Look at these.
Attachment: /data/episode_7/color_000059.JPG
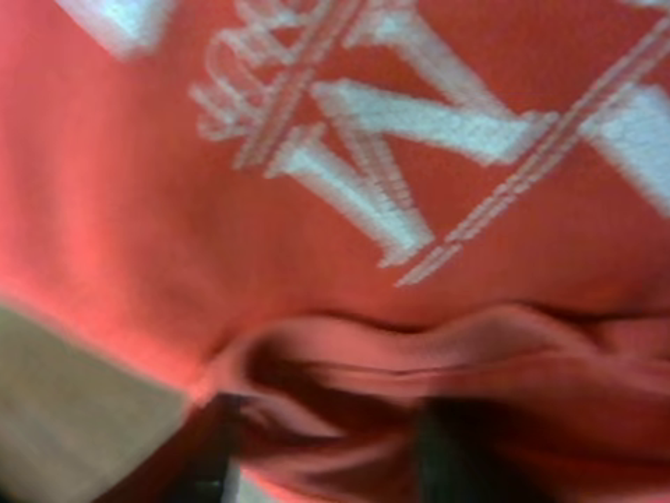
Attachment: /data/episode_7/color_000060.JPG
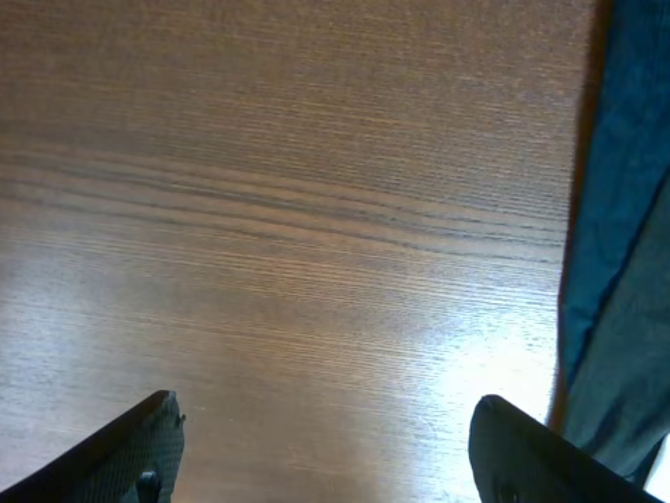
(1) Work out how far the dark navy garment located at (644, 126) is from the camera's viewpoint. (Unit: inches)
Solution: 9.1
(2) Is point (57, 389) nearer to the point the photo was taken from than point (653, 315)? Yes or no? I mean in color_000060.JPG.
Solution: no
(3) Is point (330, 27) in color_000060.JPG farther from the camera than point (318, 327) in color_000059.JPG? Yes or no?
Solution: yes
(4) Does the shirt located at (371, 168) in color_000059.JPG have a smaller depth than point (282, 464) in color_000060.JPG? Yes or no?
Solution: yes
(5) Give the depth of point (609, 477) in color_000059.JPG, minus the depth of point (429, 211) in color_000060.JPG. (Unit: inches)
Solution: -6.1
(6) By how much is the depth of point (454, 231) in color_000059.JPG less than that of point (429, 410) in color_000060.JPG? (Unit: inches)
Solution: 7.9
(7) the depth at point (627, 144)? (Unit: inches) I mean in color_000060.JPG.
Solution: 9.2
